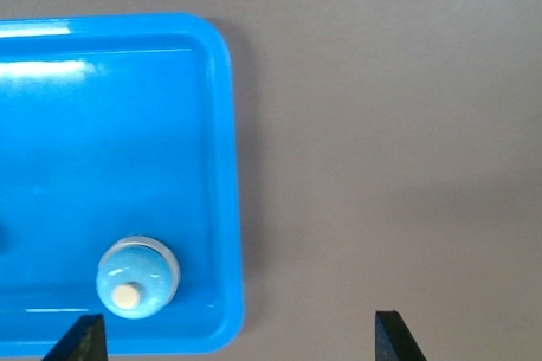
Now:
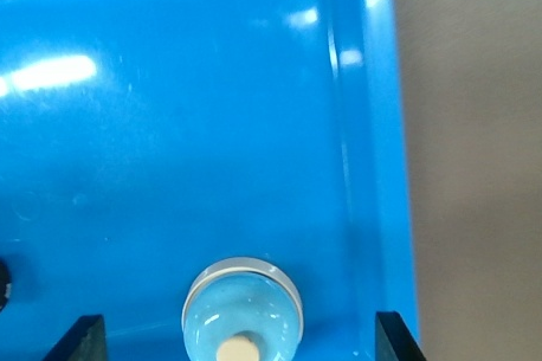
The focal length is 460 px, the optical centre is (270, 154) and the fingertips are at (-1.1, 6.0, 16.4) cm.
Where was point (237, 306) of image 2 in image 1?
[130, 266]
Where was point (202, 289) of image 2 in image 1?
[112, 253]
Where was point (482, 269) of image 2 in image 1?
[292, 257]
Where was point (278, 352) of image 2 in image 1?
[154, 296]
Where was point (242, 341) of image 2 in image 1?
[129, 287]
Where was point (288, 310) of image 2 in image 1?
[163, 271]
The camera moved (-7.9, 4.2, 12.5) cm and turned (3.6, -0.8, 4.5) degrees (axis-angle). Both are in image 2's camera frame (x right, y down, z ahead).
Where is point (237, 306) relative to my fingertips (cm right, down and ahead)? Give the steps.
Match in image 1: (130, 266)
Lens distortion: small
Without the rotation = (130, 266) rotated by (-3.6, 0.8, -4.5) degrees = (145, 307)
Parallax in x = 145 - 237 = -92 px
Pixels from centre = 145 - 270 = -125 px
Depth = (focal length · move right - pixels from centre · move ahead) / parallax = (460 · (-7.9) - (-125) · 12.5) / (-92) = (-3634 - (-1562.5)) / (-92) = -2071.5 / (-92) = 22.5 cm
Right of the camera = (x - centre x) · depth / focal length = (237 - 270) · 22.5 / 460 = -1.6 cm
Down from the camera = (y - centre y) · depth / focal length = (306 - 154) · 22.5 / 460 = 7.4 cm
Offset = (right, down, depth) - fingertips = (-1.6, 7.4, 22.5) - (-1.1, 6.0, 16.4) = (-0.5, 1.4, 6.1) cm
Between the fingers? no
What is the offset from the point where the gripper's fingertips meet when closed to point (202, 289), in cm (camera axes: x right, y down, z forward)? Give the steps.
Match in image 1: (112, 253)
Lens distortion: small
Without the rotation = (112, 253) rotated by (-3.6, 0.8, -4.5) degrees = (126, 295)
Parallax in x = 126 - 202 = -76 px
Pixels from centre = 126 - 270 = -144 px
Depth = (focal length · move right - pixels from centre · move ahead) / parallax = (460 · (-7.9) - (-144) · 12.5) / (-76) = (-3634 - (-1800)) / (-76) = -1834 / (-76) = 24.1 cm
Right of the camera = (x - centre x) · depth / focal length = (202 - 270) · 24.1 / 460 = -3.6 cm
Down from the camera = (y - centre y) · depth / focal length = (289 - 154) · 24.1 / 460 = 7.1 cm
Offset = (right, down, depth) - fingertips = (-3.6, 7.1, 24.1) - (-1.1, 6.0, 16.4) = (-2.5, 1.1, 7.7) cm
Between the fingers? no
